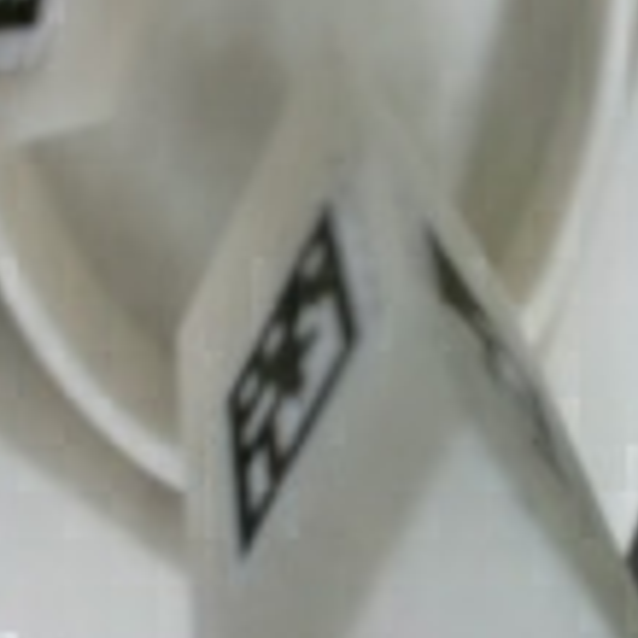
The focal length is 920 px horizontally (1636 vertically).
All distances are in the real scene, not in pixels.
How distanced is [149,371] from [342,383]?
2.53 inches

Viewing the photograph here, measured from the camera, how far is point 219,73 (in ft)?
0.498

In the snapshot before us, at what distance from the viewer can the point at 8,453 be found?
143 millimetres

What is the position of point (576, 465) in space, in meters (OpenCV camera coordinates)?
(0.031, 0.010, 0.110)

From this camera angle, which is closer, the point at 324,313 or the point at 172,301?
the point at 324,313

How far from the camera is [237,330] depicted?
0.122 meters

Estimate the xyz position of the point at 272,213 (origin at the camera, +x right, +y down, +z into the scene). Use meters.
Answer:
(-0.006, -0.008, 0.125)

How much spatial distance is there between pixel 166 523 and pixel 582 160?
0.232ft

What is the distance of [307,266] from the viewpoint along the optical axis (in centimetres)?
11.1

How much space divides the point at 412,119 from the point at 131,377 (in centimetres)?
5.1

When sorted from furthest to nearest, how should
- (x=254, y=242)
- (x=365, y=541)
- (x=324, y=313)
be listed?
1. (x=254, y=242)
2. (x=324, y=313)
3. (x=365, y=541)

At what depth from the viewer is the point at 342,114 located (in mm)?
118

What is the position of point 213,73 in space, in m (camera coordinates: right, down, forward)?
(-0.017, -0.022, 0.152)

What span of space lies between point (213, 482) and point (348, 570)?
3.5 cm

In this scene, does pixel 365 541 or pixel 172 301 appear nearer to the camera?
pixel 365 541

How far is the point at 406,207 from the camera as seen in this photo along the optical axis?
0.105m

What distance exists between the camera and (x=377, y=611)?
7.8 centimetres

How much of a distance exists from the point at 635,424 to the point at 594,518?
0.135 feet

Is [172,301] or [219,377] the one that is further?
[172,301]

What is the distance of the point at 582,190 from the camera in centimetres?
13.2

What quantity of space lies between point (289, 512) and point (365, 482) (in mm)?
13

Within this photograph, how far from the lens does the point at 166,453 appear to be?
0.142 meters

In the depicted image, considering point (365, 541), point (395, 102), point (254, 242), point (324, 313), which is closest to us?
point (365, 541)
